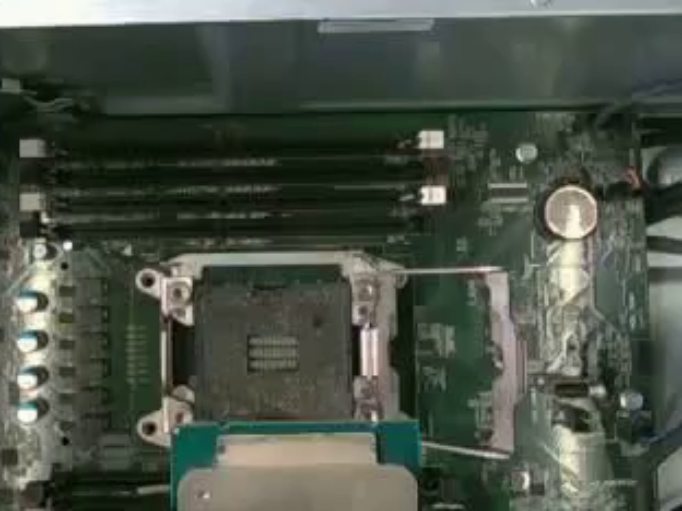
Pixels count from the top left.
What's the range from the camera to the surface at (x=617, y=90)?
316 millimeters
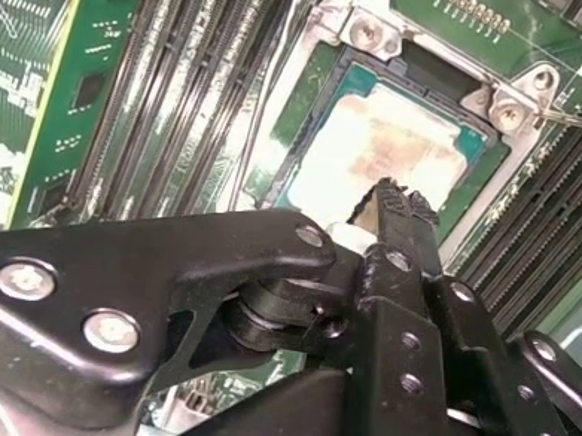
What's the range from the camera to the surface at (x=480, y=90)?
164 millimeters
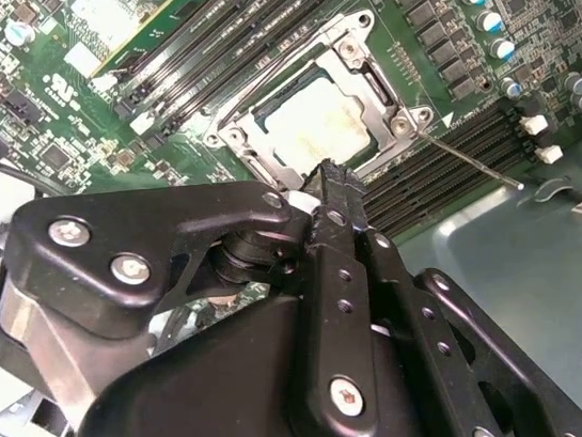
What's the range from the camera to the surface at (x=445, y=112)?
211 millimeters
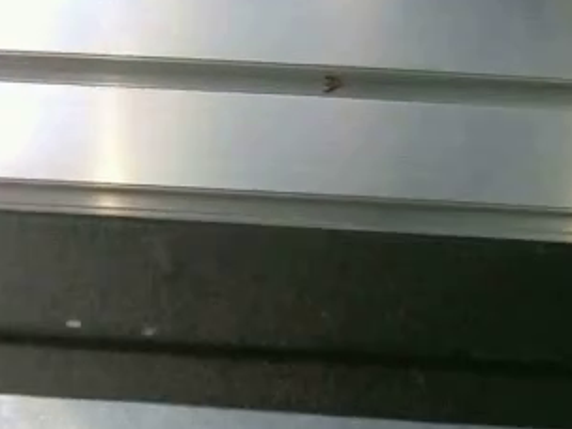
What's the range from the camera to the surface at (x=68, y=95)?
234 millimeters
